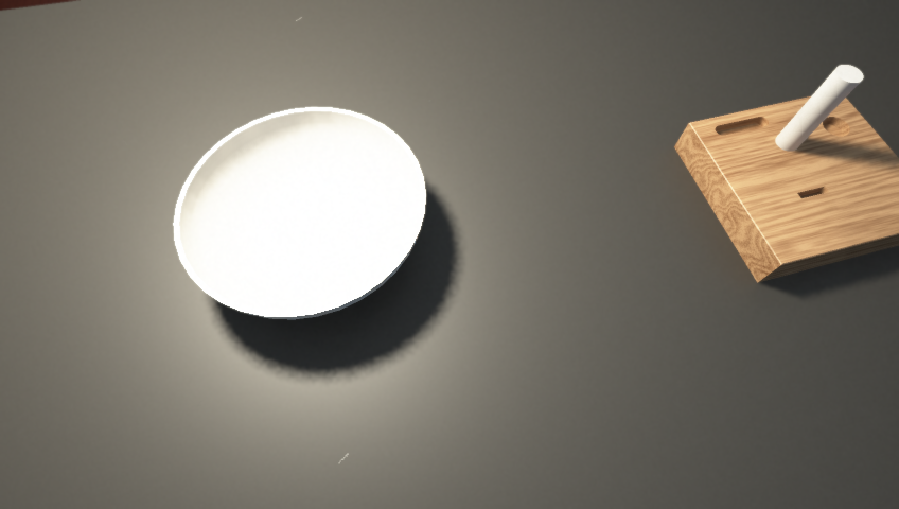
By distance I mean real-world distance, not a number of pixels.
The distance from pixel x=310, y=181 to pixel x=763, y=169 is 28.3 centimetres.
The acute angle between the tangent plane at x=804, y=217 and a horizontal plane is 0 deg.
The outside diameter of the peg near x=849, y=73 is 1.4 centimetres.
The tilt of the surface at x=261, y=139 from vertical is 25 deg.
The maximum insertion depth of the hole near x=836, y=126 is 0.6 centimetres.
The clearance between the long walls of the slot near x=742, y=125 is 0.8 centimetres.
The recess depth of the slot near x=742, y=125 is 0.6 centimetres.
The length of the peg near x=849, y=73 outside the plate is 5.5 centimetres.
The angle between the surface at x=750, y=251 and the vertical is 0 deg.
